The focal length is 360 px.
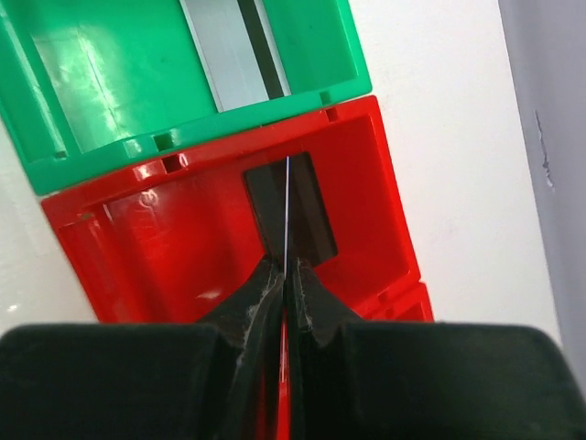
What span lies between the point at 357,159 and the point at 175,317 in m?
0.155

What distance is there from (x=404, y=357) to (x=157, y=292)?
217mm

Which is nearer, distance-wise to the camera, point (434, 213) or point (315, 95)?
point (315, 95)

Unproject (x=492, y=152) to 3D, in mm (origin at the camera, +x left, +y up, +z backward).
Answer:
(-220, 71, -389)

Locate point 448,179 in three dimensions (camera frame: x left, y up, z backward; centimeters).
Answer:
(-15.7, 3.8, -35.7)

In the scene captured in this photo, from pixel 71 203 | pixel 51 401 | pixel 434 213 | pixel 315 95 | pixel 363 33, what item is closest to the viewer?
pixel 51 401

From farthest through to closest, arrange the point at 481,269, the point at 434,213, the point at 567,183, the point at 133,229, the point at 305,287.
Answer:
the point at 567,183, the point at 481,269, the point at 434,213, the point at 133,229, the point at 305,287

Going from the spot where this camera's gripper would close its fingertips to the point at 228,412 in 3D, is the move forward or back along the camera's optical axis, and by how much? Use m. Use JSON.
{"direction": "back", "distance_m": 0.105}

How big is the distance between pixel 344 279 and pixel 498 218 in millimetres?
254

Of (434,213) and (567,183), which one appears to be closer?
(434,213)

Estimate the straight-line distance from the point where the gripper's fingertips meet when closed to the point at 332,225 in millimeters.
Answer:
133

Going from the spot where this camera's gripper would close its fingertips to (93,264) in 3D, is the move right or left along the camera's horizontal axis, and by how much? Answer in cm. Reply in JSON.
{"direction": "left", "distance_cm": 9.5}

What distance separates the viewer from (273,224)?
0.259 meters

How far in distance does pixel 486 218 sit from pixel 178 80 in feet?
1.109

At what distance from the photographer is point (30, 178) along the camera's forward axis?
0.167m

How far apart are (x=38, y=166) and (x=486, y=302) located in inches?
16.55

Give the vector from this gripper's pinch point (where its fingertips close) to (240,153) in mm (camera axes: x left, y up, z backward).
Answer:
(21, 49, -21)

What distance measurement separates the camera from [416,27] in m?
0.332

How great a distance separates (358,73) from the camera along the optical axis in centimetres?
20.3

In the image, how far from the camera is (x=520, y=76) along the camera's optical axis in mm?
416

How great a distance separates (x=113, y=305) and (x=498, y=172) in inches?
15.61

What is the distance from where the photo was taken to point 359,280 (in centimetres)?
23.1

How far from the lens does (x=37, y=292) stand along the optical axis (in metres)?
0.198

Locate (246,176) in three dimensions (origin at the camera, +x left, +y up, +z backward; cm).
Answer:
(3.0, 2.8, -24.9)

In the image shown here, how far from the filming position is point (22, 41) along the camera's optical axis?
6.10 inches

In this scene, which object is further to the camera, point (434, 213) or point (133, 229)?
point (434, 213)

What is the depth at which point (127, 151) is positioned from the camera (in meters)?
0.146
